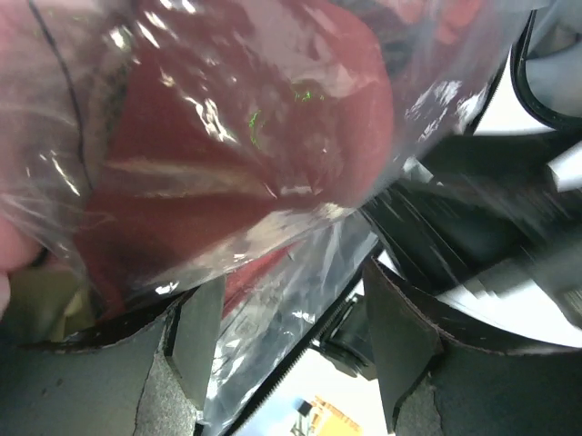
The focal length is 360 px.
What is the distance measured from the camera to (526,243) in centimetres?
13.9

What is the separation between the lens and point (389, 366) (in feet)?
0.346

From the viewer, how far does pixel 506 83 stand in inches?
13.24

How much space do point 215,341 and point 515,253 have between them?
0.406 ft

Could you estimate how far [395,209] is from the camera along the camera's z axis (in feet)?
0.574

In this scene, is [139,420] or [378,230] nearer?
[139,420]

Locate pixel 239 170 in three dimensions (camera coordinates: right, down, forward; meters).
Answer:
(-0.017, -0.015, 0.106)

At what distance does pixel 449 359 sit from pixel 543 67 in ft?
1.295

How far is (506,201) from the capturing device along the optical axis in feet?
0.448

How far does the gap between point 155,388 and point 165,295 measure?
2.7 cm

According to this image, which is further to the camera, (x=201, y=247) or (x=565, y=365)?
(x=201, y=247)

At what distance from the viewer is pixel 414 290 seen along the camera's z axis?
0.337 feet

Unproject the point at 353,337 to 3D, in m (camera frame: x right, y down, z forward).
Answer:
(0.061, 0.129, 0.386)

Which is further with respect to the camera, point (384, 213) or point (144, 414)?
point (384, 213)

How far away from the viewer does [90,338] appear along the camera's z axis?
0.068 m

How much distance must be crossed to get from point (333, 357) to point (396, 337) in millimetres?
320

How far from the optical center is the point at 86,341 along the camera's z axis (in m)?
0.065

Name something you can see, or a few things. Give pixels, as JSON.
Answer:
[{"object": "bagged red garment", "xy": [236, 163]}]
